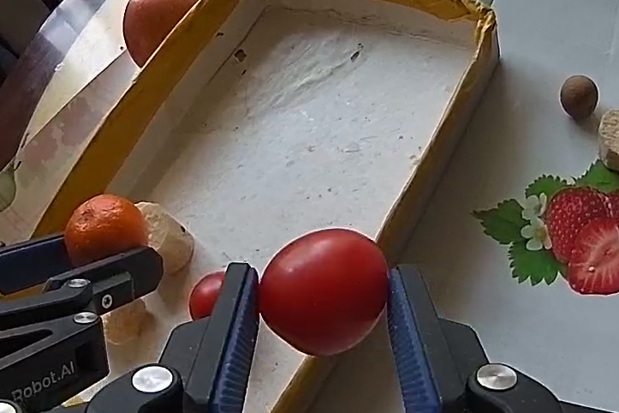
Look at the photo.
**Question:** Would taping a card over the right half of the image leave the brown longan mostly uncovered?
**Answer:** no

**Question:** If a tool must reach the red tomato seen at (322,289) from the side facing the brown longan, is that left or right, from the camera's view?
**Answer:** right

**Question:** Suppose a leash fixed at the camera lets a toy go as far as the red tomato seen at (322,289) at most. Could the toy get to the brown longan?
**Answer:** no

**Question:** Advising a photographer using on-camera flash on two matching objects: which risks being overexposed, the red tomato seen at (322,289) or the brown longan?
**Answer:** the red tomato

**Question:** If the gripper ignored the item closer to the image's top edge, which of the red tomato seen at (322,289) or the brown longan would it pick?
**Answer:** the red tomato

